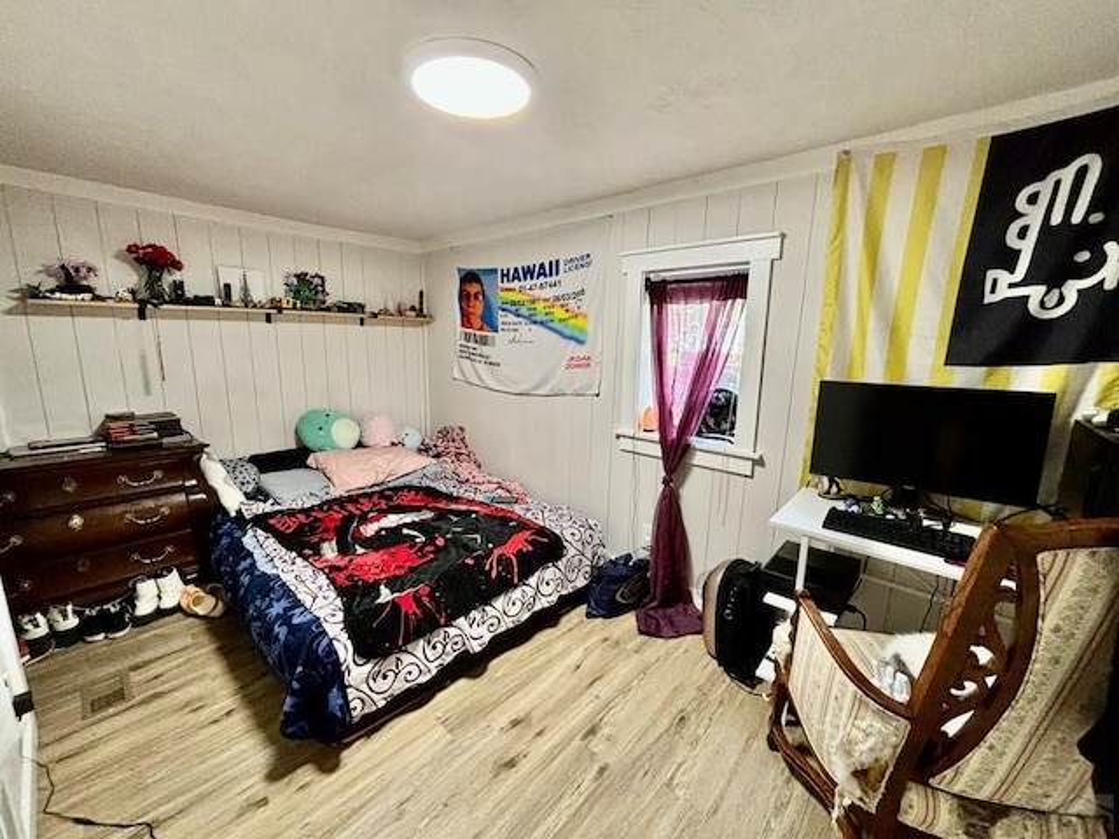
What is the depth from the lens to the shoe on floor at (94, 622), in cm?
219.3
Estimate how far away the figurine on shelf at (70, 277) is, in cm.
239.6
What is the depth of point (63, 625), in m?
2.139
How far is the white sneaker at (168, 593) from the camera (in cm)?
239.6
